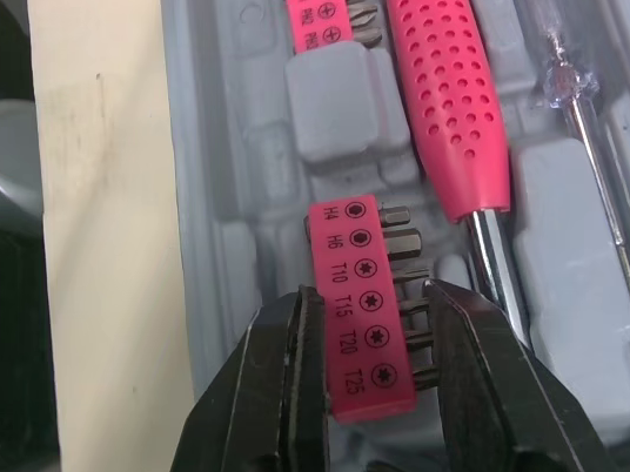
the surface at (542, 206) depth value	10.3 cm
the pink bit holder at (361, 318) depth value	9.5 cm
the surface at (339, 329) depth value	9.5 cm
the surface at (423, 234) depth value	11.4 cm
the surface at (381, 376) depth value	9.0 cm
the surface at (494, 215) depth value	10.4 cm
